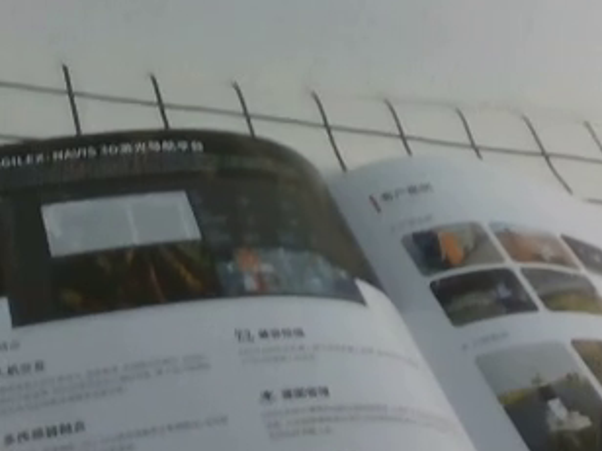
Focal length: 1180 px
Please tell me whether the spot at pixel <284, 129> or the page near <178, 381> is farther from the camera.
That's the spot at pixel <284, 129>.
